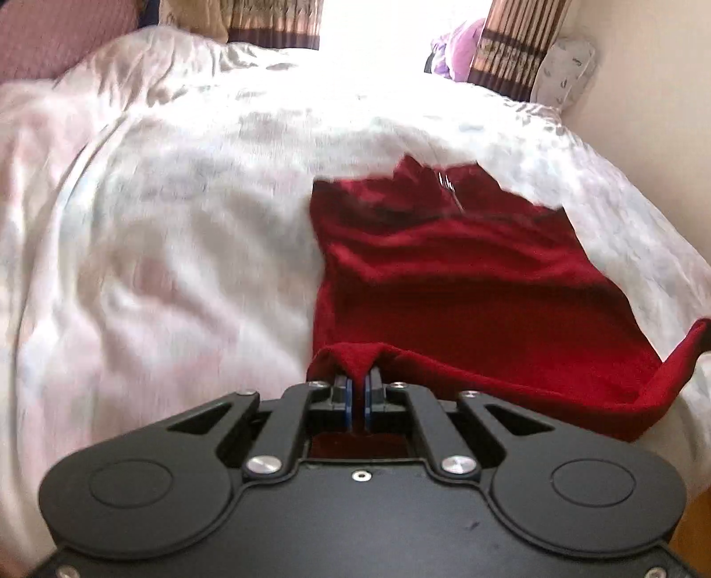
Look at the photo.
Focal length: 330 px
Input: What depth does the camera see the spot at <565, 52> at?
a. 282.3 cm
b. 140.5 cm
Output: b. 140.5 cm
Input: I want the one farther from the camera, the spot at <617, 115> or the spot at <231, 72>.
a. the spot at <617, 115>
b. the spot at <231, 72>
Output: a. the spot at <617, 115>
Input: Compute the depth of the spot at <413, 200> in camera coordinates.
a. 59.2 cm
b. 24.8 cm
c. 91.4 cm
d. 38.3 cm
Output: d. 38.3 cm
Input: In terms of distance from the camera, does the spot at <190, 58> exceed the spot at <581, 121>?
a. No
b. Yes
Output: a. No
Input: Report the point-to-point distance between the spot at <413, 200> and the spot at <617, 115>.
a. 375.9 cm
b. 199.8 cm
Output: b. 199.8 cm
